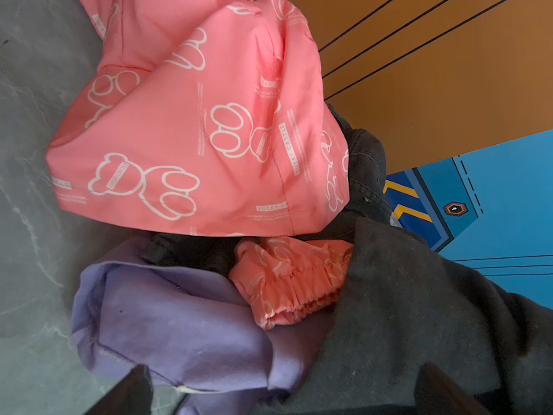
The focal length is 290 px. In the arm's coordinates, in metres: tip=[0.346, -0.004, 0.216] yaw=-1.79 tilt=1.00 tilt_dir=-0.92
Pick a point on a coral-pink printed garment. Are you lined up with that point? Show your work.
Coral-pink printed garment: pixel (198, 134)
Spot straight below the gripper: (105, 329)
Error right in the picture ≈ 0.010 m
Error up in the picture ≈ 0.123 m
Picture right, in the arm's axes = (cos(yaw), sin(yaw)) = (cos(-1.79), sin(-1.79)) = (-0.217, -0.976)
Picture up, in the arm's axes = (-sin(yaw), cos(yaw)) = (0.976, -0.217)
Move = error right × picture right + error up × picture up = 0.010 × (-0.217, -0.976) + 0.123 × (0.976, -0.217) = (0.118, -0.036) m
Target = tip + move = (0.346, -0.004) + (0.118, -0.036) = (0.464, -0.040) m
Length of the move = √(0.118² + (-0.036)²) = 0.123 m
Lined up (within 0.02 m)? 0.123 ≥ 0.02, so no
